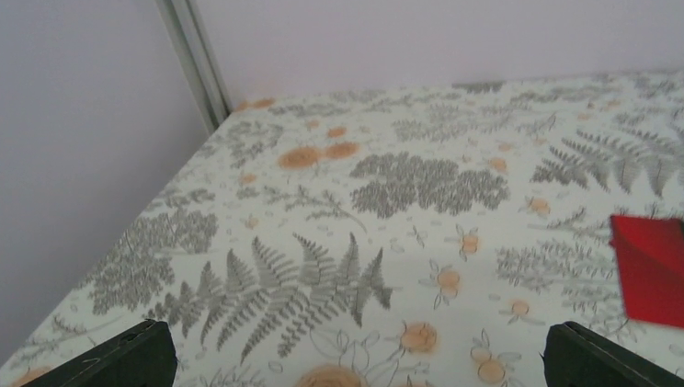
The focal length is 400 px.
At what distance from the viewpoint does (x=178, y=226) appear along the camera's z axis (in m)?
0.323

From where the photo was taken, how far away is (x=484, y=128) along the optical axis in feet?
1.214

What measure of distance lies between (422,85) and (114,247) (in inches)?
14.08

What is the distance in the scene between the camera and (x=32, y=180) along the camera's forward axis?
0.292m

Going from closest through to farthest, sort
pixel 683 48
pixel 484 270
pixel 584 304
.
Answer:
pixel 584 304 < pixel 484 270 < pixel 683 48

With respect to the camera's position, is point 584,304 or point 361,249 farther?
point 361,249

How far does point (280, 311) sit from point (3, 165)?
0.216 meters

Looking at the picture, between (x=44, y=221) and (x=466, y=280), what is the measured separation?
30.5 centimetres

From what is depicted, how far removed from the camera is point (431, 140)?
367 mm

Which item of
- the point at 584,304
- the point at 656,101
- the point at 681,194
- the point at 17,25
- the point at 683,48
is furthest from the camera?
the point at 683,48

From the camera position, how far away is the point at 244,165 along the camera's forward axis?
388 millimetres

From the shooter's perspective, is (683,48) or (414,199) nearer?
(414,199)

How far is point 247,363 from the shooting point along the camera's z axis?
0.212 metres

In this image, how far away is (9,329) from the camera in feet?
0.889

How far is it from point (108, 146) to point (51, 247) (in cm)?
10.2

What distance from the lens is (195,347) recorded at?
22.6 centimetres

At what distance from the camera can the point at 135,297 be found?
26.6 centimetres

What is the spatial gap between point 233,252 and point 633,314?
0.803 ft

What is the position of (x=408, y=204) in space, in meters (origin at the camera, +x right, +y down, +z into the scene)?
(0.050, 0.008, 0.298)

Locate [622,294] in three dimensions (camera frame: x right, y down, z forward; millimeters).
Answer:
(150, 54, 206)

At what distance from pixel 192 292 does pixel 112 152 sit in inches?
7.16

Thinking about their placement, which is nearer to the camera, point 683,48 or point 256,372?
point 256,372

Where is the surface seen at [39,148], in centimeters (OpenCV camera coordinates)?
(-22.4, -3.3, 29.8)
